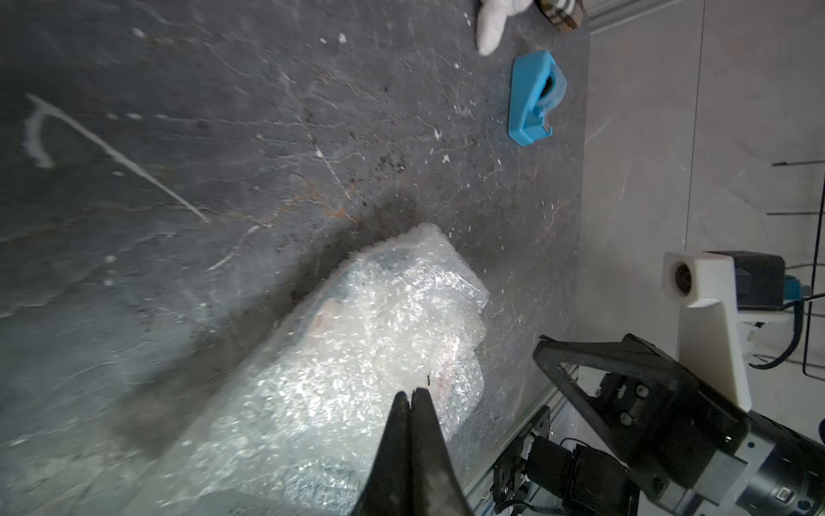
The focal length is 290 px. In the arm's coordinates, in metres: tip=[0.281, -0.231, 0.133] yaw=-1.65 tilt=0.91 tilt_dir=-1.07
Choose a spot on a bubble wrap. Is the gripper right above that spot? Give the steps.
Bubble wrap: at (357, 357)
Where the gripper would land: (293, 348)
Offset right in the image ≈ 0.036 m
Offset up in the image ≈ -0.013 m
Image right, in the arm's axes = (cos(yaw), sin(yaw)) = (cos(-1.65), sin(-1.65)) = (-0.079, -0.997)
Image up, in the arm's axes = (-sin(yaw), cos(yaw)) = (0.997, -0.079)
Move = offset right × image right + offset up × image up = 0.036 × (-0.079, -0.997) + (-0.013) × (0.997, -0.079) = (-0.016, -0.035) m
Goal = tip + move = (0.281, -0.231) + (-0.016, -0.035) = (0.265, -0.266) m
Distance to move = √((-0.016)² + (-0.035)²) = 0.038 m
Lined up (within 0.02 m)? 0.038 ≥ 0.02, so no
